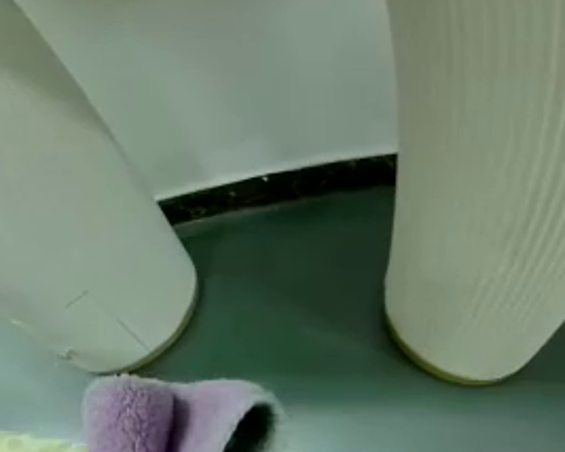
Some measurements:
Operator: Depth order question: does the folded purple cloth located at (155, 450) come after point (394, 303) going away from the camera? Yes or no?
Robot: no
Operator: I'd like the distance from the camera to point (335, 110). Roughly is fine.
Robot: Roughly 752 millimetres.
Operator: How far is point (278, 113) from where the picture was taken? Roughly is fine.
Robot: Approximately 748 millimetres.
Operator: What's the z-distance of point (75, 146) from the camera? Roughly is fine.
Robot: Depth: 388 millimetres.
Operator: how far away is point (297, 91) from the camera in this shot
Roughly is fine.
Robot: Estimated at 721 millimetres.
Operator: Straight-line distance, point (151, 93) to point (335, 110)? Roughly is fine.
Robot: They're about 383 millimetres apart.
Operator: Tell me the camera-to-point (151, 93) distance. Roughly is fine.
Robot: I'd estimate 687 millimetres.
